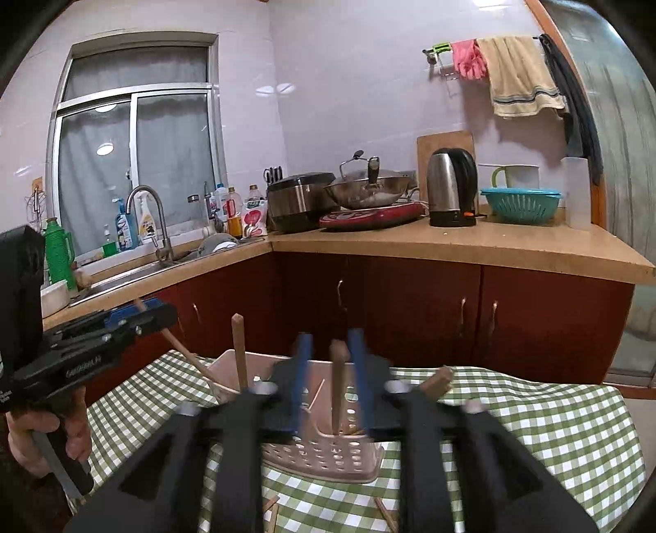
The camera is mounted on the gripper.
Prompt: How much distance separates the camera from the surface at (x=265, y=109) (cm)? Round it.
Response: Around 139 cm.

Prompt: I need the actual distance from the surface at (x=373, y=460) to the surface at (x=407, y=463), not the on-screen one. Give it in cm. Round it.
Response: Roughly 22 cm.

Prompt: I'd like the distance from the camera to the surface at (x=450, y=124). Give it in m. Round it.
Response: Around 0.81 m.

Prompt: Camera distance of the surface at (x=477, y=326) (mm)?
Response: Looks like 480 mm.

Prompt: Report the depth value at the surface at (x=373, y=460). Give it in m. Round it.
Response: About 0.21 m from the camera.

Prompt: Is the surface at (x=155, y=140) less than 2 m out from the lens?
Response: Yes

